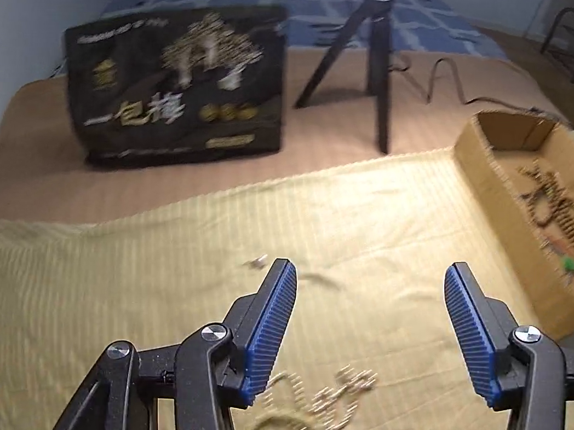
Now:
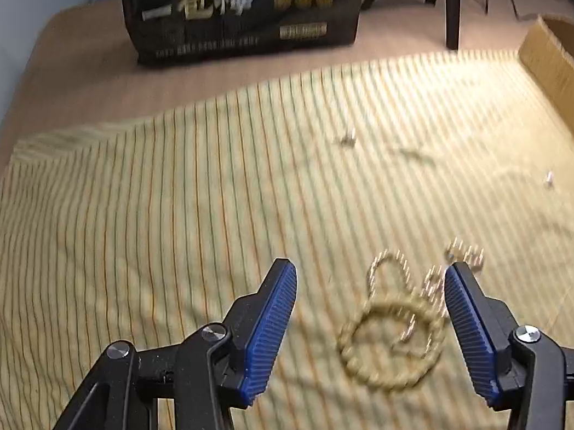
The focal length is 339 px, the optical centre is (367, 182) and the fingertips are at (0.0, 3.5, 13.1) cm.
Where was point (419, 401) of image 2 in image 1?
out of view
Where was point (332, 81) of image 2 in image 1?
[251, 197]
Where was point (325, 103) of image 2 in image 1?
[242, 222]
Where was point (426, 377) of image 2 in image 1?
out of view
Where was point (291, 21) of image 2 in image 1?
[218, 132]
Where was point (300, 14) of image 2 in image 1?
[227, 124]
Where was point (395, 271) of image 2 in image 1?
[289, 389]
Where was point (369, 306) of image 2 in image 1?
[265, 415]
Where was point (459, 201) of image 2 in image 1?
[357, 326]
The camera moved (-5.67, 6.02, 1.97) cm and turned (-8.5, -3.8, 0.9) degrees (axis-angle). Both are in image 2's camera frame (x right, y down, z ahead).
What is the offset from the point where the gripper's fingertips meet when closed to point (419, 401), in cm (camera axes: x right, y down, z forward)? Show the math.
Same point in image 1: out of view, so can't triangulate
Estimated depth ~ 16.6 cm
Right of the camera ~ 3.0 cm
Down from the camera ~ 12.9 cm
From the fingertips = (right, down, depth) - fingertips = (3.0, 12.9, 16.6) - (0.0, 3.5, 13.1) = (3.0, 9.4, 3.5) cm
If I closed now, would that point be between the fingertips? no
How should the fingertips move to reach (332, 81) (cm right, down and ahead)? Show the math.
Same point in image 1: (251, 197)
Lens distortion: too large to triangulate
Estimated depth ~ 29.2 cm
Right of the camera ~ -3.1 cm
Down from the camera ~ -9.1 cm
From the fingertips = (right, down, depth) - fingertips = (-3.1, -9.1, 29.2) - (0.0, 3.5, 13.1) = (-3.1, -12.6, 16.1) cm
If I closed now, would that point be between the fingertips? no
